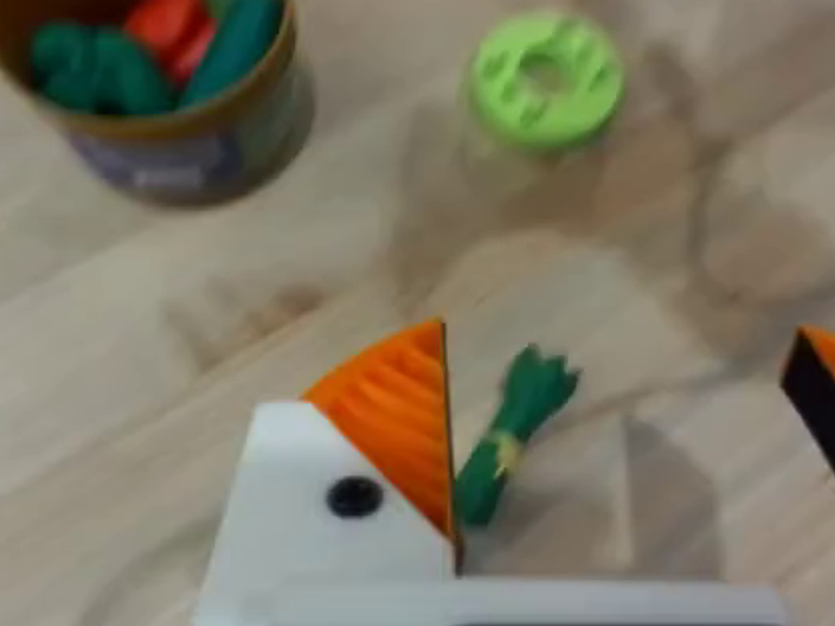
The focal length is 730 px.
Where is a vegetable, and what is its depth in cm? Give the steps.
Location: (510, 436)
Opposite edges: (466, 529), (553, 355)
Size in the image = sqrt((553 - 466)^2 + (529 - 355)^2) = 195 px
Actual size: about 9.4 cm
Distance from the camera = focal length * actual size / size in the image = 730 * 9.4 / 195 = 35.2 cm
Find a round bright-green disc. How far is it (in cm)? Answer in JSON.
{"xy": [546, 79], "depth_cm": 44.6}
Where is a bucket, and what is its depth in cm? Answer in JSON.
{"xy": [145, 75], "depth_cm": 34.7}
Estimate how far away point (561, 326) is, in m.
0.40
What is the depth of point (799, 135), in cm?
44.8
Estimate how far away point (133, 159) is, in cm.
34.1
